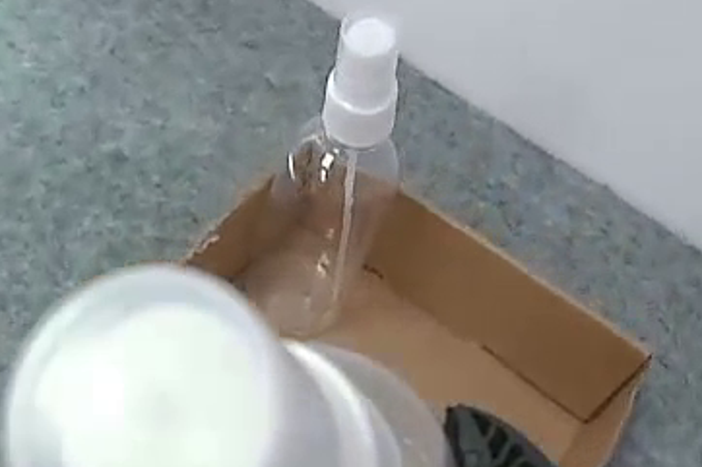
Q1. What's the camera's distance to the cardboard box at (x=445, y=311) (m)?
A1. The camera is 0.374m from the cardboard box at (x=445, y=311).

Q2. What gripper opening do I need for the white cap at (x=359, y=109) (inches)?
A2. My estimate is 0.9in.

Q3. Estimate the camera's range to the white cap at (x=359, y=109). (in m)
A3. The depth is 0.271m.

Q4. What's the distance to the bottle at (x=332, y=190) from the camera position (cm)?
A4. Its depth is about 30.7cm.

